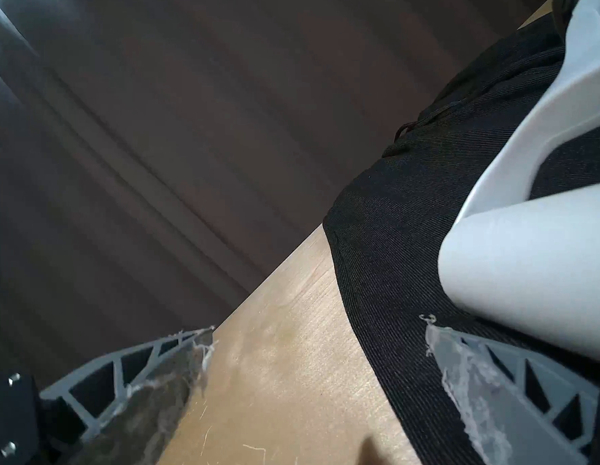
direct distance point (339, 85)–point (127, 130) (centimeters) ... 73.0
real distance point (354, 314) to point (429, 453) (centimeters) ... 11.4
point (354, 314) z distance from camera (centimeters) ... 21.4
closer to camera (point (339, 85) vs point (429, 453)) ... point (429, 453)
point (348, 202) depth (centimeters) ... 42.5
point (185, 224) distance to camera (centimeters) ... 114.0
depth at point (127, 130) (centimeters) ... 108.8
